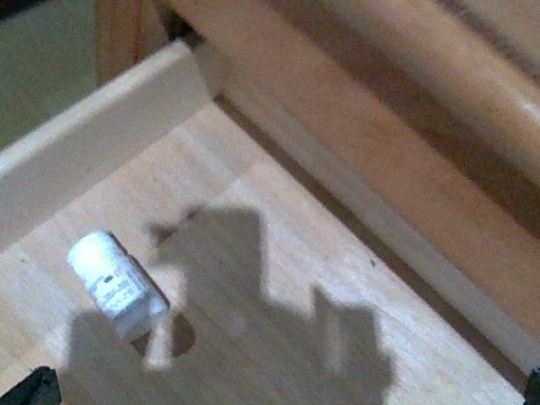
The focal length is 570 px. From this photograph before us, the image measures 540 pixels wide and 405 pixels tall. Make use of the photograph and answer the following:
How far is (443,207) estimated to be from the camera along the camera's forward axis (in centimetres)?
21.3

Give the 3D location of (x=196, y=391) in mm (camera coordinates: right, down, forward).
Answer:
(-37, 96, 281)

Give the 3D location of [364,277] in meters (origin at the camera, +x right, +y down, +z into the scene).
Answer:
(0.053, 0.043, 0.327)

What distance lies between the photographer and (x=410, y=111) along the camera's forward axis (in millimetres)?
196

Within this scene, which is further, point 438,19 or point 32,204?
point 32,204

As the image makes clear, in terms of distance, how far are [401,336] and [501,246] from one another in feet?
0.424

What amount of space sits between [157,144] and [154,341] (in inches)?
4.54

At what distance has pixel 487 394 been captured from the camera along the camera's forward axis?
0.309 meters

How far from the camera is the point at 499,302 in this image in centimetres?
22.1

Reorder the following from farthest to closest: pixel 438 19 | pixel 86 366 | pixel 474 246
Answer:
pixel 86 366, pixel 474 246, pixel 438 19

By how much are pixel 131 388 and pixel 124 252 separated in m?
0.069

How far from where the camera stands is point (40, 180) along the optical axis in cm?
27.3

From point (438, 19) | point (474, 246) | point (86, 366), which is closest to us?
point (438, 19)

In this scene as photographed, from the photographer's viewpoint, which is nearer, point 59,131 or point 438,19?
point 438,19

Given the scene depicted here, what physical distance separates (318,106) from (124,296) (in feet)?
0.408

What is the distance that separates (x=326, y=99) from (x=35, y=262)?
17.1 centimetres

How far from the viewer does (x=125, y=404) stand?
0.886ft

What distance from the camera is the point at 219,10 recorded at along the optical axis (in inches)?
9.56

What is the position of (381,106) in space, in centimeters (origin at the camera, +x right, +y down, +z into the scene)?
(3.8, -3.3, 20.5)

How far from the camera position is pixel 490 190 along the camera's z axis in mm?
191

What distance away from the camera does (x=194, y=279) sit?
306mm

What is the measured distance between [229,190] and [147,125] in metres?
0.058
